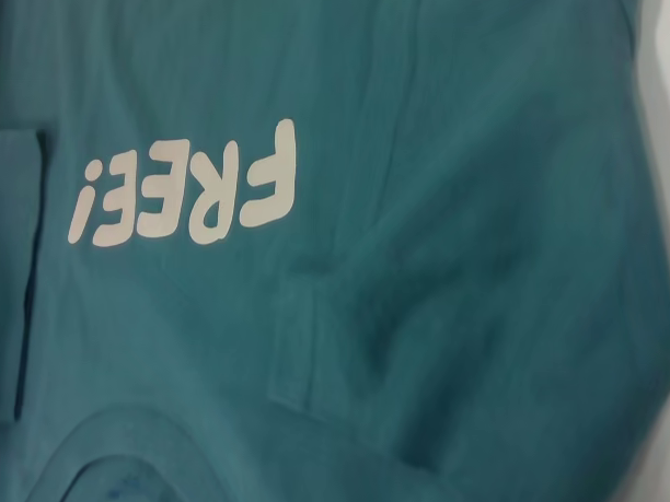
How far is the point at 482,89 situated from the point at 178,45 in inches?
7.81

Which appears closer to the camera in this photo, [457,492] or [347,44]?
[457,492]

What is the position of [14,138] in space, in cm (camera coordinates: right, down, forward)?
(-21.7, -7.7, 45.6)

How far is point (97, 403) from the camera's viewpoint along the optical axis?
0.35m

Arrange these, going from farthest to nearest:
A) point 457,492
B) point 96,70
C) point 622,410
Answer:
point 96,70
point 457,492
point 622,410

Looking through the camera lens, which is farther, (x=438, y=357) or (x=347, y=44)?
(x=347, y=44)

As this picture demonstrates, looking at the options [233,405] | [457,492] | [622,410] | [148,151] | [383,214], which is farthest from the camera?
[148,151]

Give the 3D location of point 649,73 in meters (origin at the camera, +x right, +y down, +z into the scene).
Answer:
(0.098, -0.056, 0.209)

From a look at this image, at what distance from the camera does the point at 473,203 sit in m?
0.23

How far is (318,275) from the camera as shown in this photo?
26.2 cm

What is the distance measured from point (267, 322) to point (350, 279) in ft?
0.18

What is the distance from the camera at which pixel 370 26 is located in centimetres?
28.3

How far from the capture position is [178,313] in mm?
323

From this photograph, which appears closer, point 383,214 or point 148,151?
point 383,214

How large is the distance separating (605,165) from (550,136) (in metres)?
0.02

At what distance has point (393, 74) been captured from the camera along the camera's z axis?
0.27m

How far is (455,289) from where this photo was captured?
0.23 metres

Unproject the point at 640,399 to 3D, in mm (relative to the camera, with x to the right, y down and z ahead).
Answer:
(87, 42, 191)

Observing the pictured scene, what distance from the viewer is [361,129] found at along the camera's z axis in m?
0.27

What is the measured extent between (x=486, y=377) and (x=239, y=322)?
0.397ft

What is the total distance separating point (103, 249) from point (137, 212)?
3.3cm

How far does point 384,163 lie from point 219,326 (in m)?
0.11

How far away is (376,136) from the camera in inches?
10.59
